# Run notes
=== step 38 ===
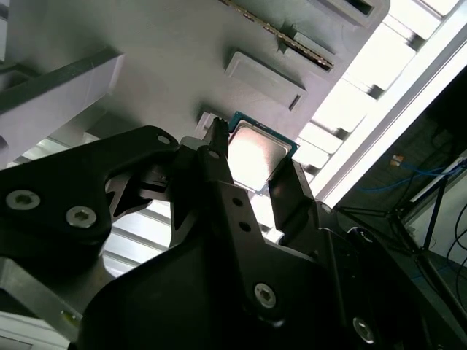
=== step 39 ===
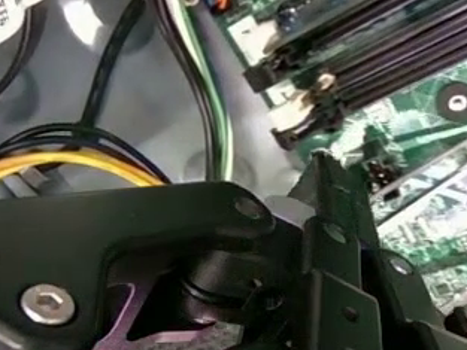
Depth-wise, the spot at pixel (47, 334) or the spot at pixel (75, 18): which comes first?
The spot at pixel (47, 334) sits closer.
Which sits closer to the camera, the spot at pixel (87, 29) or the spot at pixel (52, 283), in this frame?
The nearer one is the spot at pixel (52, 283).
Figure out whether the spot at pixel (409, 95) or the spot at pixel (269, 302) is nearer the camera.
The spot at pixel (269, 302) is nearer the lens.
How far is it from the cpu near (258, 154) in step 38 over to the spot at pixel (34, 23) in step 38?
Around 0.178 metres, point to point.
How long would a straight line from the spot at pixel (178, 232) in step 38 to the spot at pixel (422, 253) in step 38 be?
1.140 metres
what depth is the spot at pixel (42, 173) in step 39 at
It's roughly 0.218 metres from the lens.
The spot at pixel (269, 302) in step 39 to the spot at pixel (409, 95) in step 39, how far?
Looks like 0.086 metres.
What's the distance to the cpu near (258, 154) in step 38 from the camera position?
About 0.157 metres from the camera.
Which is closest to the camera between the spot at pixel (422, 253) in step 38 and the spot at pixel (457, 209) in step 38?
Looks like the spot at pixel (422, 253) in step 38.
